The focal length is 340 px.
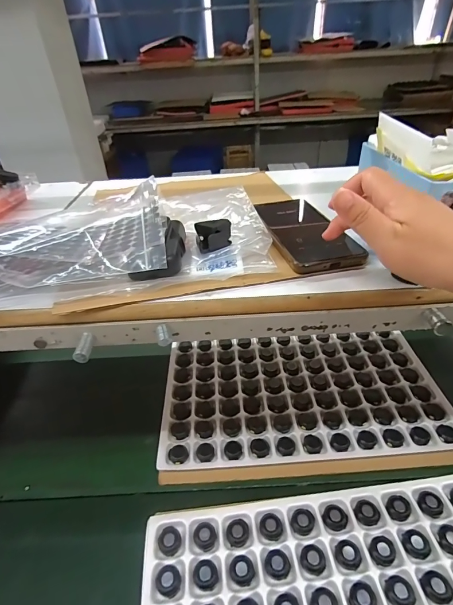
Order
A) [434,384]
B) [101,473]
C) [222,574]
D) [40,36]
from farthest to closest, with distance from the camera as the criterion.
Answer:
[40,36] → [434,384] → [101,473] → [222,574]

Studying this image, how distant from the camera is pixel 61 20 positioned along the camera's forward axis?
1895 mm

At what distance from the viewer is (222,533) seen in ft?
1.461

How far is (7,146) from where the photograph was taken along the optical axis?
1.988 m

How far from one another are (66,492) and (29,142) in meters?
2.154

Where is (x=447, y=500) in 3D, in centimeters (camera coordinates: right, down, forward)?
(30.1, 26.9, 45.8)

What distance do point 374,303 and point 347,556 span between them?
1.098ft

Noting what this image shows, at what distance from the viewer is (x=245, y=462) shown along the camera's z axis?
53.9 centimetres

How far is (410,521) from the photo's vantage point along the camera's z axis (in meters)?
0.443

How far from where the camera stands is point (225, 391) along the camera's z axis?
648 millimetres

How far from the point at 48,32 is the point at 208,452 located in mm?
2305

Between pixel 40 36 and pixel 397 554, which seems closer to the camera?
pixel 397 554

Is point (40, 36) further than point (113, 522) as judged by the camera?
Yes

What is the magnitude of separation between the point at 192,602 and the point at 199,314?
1.141 feet

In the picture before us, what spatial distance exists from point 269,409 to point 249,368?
0.338 feet

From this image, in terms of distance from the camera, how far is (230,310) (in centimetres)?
30.5

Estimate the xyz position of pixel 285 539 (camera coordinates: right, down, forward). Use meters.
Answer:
(0.077, 0.306, 0.436)

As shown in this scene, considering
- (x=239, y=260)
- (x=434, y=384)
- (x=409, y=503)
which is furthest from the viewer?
(x=434, y=384)

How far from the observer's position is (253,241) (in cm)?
36.0

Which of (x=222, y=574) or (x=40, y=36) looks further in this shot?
(x=40, y=36)

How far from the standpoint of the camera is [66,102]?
197.6cm

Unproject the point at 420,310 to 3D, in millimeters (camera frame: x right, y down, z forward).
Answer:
(178, 7, 309)

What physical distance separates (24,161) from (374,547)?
8.066ft
